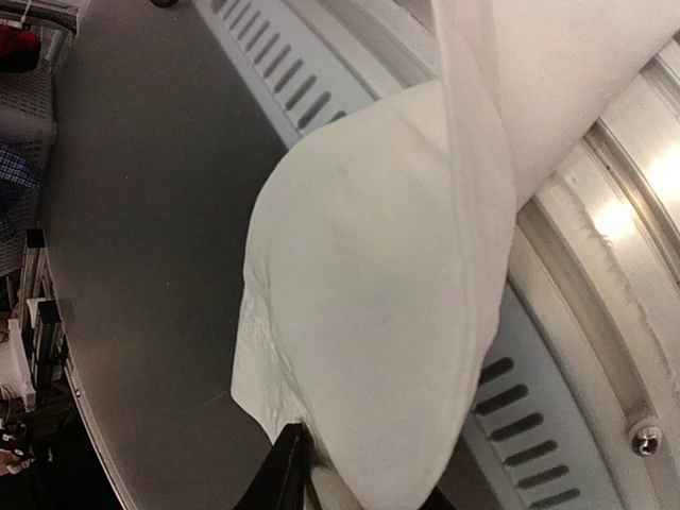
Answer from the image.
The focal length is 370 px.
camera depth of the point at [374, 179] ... 3.7 inches
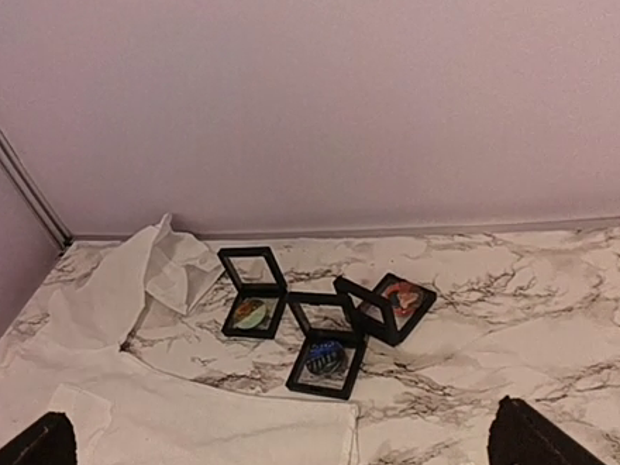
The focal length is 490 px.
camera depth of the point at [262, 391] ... 20.1 inches
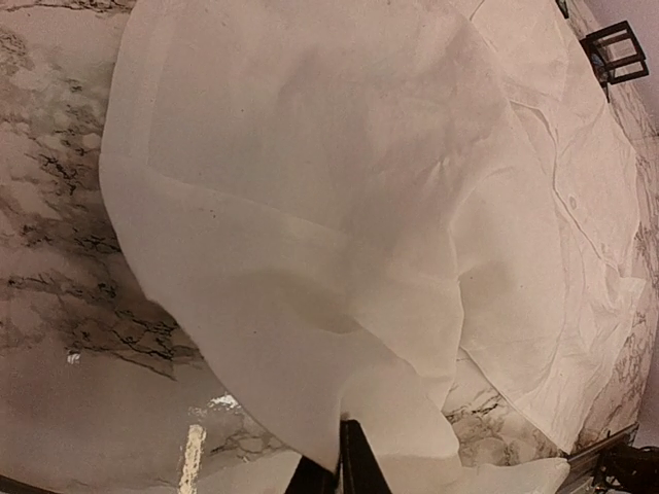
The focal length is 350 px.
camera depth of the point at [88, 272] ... 4.4 inches
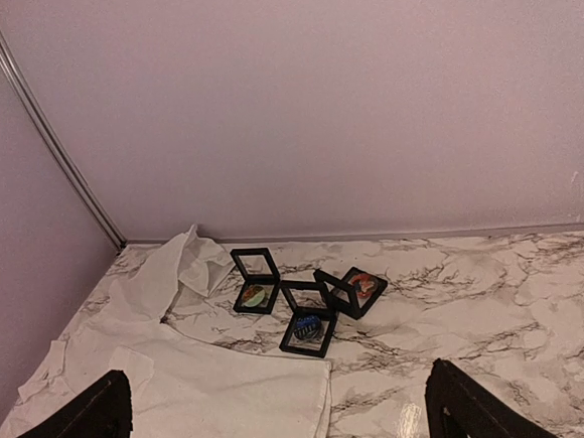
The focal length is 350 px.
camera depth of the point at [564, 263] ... 16.7 inches
